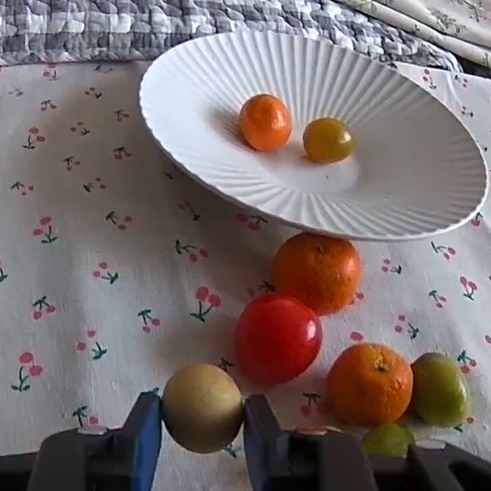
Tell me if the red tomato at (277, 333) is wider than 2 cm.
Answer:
yes
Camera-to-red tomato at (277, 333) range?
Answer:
Around 22.2 cm.
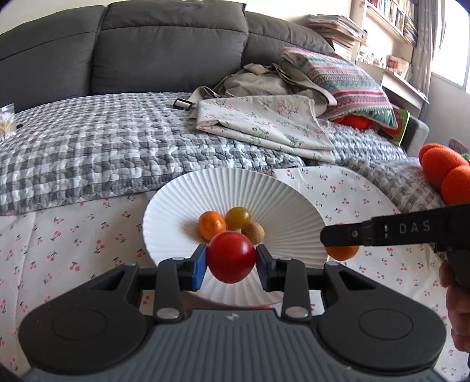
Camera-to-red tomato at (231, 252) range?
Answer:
Around 13.5 cm.
